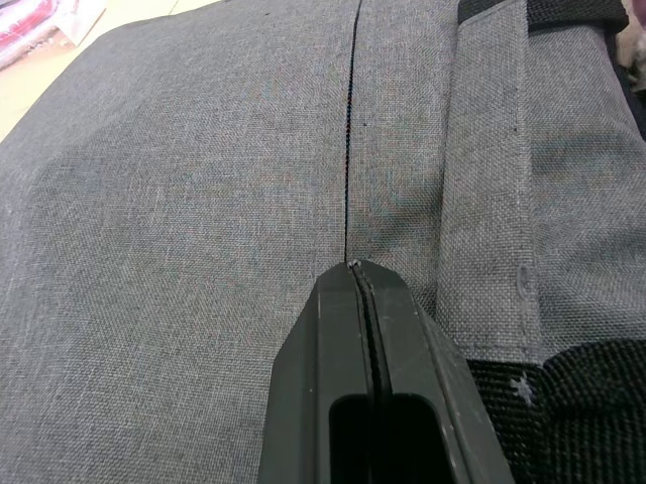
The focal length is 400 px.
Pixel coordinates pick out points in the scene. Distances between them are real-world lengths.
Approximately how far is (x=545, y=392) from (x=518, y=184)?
41 mm

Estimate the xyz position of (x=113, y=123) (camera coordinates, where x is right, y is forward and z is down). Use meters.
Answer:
(-0.074, 0.136, -0.042)

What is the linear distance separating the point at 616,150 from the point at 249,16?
0.14 m

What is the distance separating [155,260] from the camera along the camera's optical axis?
4.30 inches

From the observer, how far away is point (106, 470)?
8.3 cm

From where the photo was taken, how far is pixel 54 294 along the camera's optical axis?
0.362 ft

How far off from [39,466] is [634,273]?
13.6 cm

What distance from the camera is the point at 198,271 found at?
105mm

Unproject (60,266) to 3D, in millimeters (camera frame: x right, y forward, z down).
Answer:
(-78, 114, 7)

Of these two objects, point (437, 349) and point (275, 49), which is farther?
point (275, 49)

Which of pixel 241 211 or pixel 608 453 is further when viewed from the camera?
pixel 241 211

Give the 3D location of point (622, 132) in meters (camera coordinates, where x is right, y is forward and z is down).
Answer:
(0.077, 0.100, -0.028)

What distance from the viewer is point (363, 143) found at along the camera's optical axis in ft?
0.36

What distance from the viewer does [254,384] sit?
0.09 metres

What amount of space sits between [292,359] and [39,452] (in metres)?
0.07

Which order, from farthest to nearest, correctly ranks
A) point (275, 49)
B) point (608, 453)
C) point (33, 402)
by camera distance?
point (275, 49) > point (33, 402) > point (608, 453)

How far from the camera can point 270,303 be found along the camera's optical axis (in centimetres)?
9.7

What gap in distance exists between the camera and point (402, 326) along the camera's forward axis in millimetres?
67

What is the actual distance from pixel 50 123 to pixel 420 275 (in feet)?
0.54

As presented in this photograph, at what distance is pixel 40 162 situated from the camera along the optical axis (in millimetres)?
134

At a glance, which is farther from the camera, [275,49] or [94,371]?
[275,49]

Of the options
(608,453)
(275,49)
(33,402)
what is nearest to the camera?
(608,453)

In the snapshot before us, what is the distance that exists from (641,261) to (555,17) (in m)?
0.08
